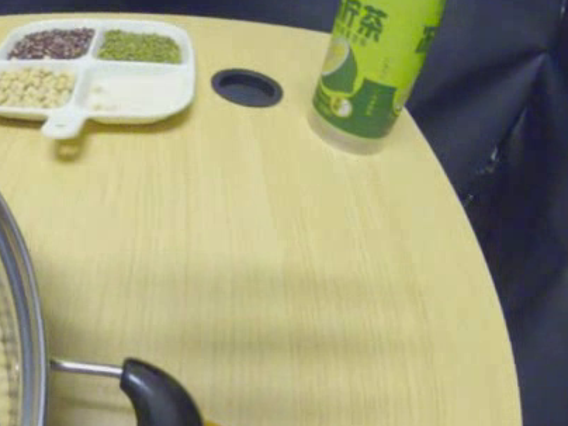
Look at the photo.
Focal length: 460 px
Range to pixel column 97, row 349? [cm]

Approximately 17.4 centimetres.

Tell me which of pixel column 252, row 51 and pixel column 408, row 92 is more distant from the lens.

Pixel column 252, row 51.

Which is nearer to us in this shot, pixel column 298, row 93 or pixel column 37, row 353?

Pixel column 37, row 353.

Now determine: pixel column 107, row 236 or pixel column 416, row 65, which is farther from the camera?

Pixel column 416, row 65.

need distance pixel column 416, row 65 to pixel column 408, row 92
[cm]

Approximately 2.5 centimetres.

